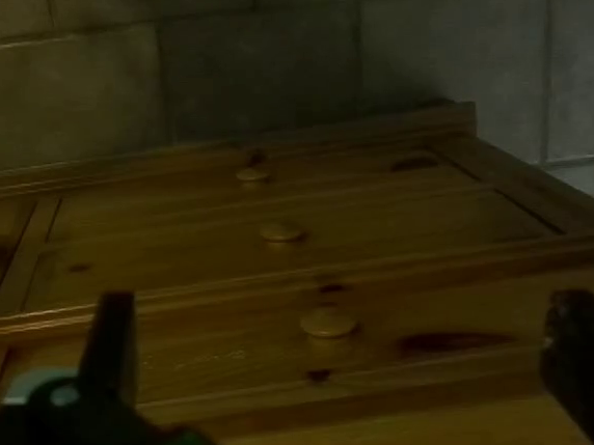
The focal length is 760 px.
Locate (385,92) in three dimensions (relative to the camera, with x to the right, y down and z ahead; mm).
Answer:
(140, -210, 1260)

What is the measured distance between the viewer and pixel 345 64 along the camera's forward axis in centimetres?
123.2

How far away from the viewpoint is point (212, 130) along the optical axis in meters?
1.220

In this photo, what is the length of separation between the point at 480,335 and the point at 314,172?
0.480 metres

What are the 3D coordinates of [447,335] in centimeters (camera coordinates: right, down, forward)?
(11.3, 8.7, 60.2)

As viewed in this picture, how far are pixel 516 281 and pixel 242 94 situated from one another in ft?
2.115

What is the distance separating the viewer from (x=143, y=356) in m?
0.604

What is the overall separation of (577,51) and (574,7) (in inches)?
2.75

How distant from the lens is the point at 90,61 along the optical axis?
1148 mm

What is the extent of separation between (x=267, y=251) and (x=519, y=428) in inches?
14.21

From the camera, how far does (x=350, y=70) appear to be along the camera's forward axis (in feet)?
4.054

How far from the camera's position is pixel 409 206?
0.881 m

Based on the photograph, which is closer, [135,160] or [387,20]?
[135,160]

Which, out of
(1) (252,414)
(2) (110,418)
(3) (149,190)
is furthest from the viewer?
(3) (149,190)

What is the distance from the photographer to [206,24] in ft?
3.831

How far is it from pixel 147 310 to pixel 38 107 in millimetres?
610

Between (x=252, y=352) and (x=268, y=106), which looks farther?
(x=268, y=106)

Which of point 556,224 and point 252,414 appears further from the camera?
point 556,224

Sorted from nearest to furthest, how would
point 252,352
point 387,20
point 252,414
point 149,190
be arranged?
point 252,414 < point 252,352 < point 149,190 < point 387,20

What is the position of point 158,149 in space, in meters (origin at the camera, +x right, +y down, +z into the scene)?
(-0.216, -0.113, 1.169)

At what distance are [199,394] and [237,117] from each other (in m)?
0.738

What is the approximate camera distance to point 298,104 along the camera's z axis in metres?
1.235

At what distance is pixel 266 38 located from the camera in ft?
3.915
